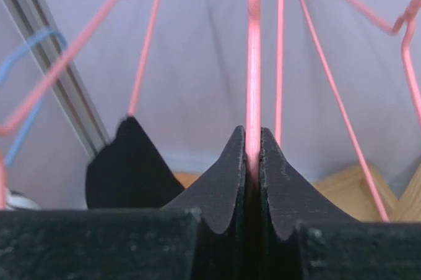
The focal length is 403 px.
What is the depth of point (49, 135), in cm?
59.3
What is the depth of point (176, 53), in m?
0.532
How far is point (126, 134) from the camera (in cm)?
28.7
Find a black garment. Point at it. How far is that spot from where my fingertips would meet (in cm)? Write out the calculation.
Where the fingertips would meet: at (253, 138), depth: about 14.9 cm
Black garment: at (129, 171), depth: about 27.9 cm
Ahead = object depth - fingertip depth = 27.9 - 14.9 = 13.0 cm
Right of the fingertips: about -8.7 cm
Down from the fingertips: about 4.0 cm
Total distance = sqrt(ahead^2 + right^2 + down^2) = sqrt(13.0^2 + (-8.7)^2 + 4.0^2) = 16.1 cm
